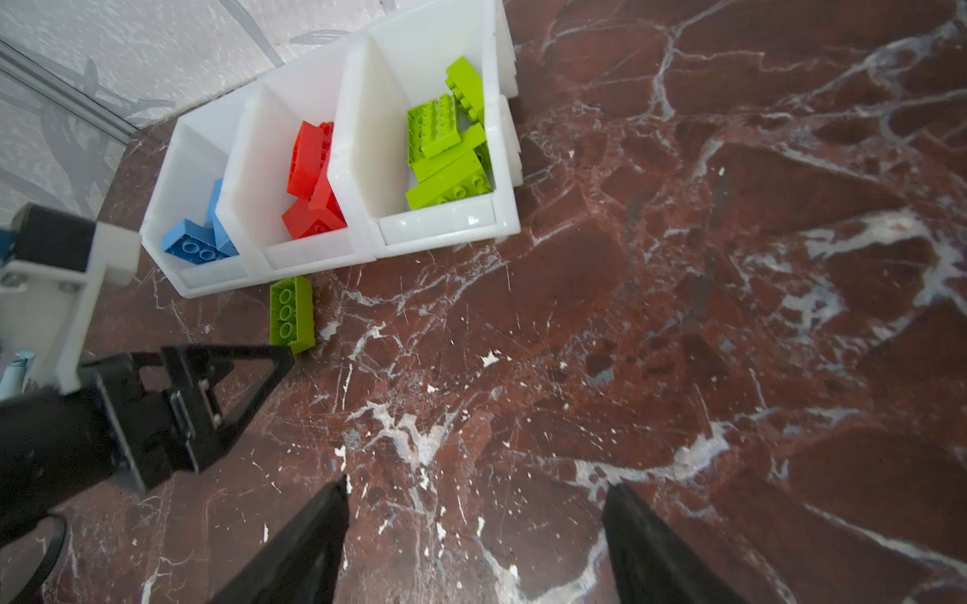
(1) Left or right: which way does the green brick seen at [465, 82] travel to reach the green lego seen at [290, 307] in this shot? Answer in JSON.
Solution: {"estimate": "left"}
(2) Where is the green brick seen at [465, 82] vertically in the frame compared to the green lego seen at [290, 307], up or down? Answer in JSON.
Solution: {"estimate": "up"}
